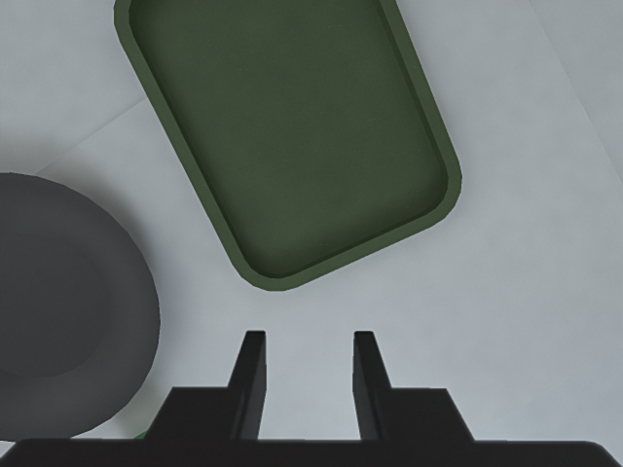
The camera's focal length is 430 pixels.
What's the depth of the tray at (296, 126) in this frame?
23.0 centimeters
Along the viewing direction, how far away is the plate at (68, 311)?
24.2 centimeters
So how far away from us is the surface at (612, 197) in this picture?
24.3 centimeters
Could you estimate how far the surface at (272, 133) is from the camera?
23.0 centimeters
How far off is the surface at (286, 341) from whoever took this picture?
25.3 centimeters
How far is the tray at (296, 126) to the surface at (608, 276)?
20.1 centimeters
